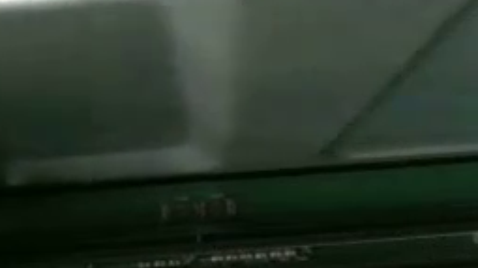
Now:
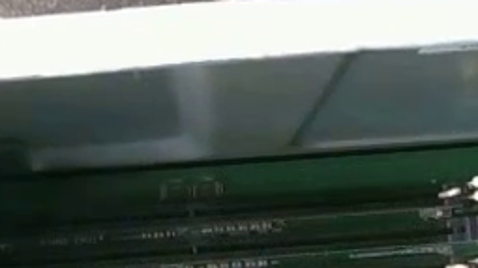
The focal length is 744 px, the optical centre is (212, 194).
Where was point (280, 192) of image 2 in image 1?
[306, 212]
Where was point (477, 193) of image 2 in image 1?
out of view
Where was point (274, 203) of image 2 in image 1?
[299, 225]
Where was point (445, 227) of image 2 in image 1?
out of view
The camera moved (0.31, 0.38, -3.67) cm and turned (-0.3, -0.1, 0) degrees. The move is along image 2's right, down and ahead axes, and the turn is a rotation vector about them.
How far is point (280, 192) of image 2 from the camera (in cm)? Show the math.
In image 1: (306, 212)
Lens distortion: small
With the camera's turn undone = (306, 212) rotated by (0.3, 0.1, 0) degrees = (307, 208)
Shift in x = 307 - 280 = 27 px
Pixels from centre = 307 - 212 = 95 px
Depth = (focal length * move right - pixels from centre * move ahead) / shift = (744 * 0.31 - 95 * (-3.67)) / 27 = (230.64 - (-348.65)) / 27 = 579.29 / 27 = 21.5 cm
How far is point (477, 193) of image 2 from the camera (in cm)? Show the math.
In image 1: out of view, so can't triangulate
Depth by eye ≈ 19.5 cm
